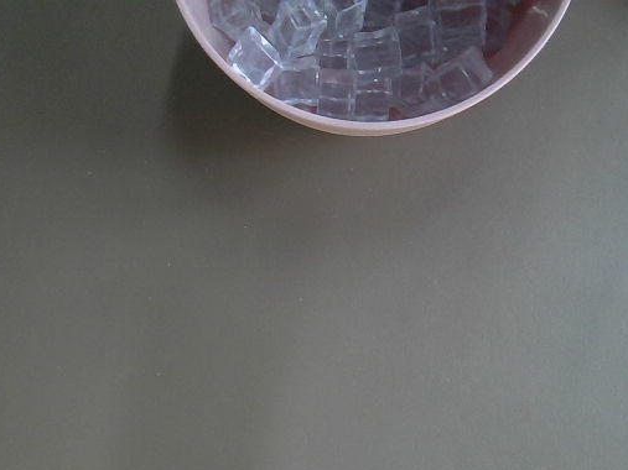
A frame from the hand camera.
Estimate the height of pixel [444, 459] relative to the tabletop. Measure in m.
about 0.000 meters
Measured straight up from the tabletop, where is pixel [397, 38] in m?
about 0.055 meters
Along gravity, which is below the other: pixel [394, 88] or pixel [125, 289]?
pixel [125, 289]
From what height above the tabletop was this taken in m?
about 0.363 meters
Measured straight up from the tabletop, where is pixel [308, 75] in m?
about 0.051 meters
